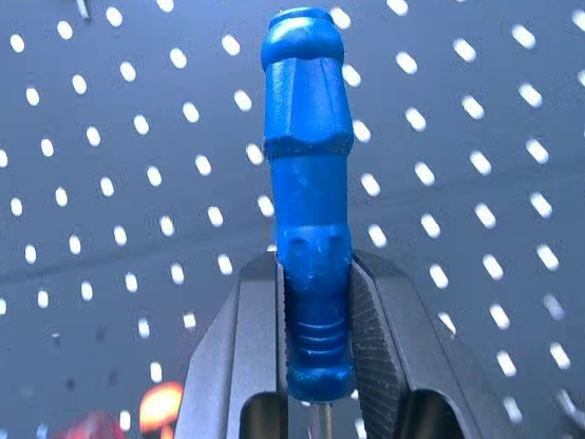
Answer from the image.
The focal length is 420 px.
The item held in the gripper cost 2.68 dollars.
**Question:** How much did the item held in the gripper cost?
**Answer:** It cost 2.68 dollars.

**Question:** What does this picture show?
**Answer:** It shows a blue screwdriver gripped between two dark jaws in front of a dark panel full of holes.

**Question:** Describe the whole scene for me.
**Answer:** A gripper with dark grey jaws holds a blue screwdriver with its handle pointing up and its metal shaft below. Behind it is a dark panel covered in rows of pale holes. Some blurry red and orange objects show at the lower left.

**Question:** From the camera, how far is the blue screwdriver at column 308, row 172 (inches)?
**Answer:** about 4 inches

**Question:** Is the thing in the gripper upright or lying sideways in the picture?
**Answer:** Upright

